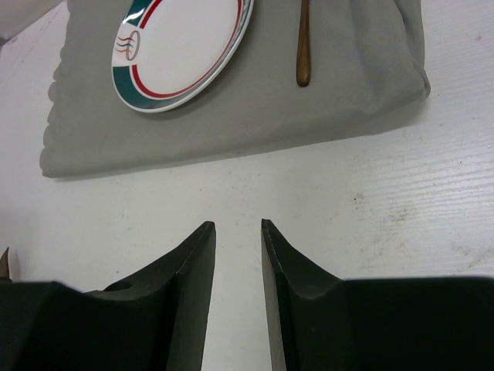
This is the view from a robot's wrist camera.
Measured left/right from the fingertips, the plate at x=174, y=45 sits 77mm to the left.
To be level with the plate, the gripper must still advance 261mm.
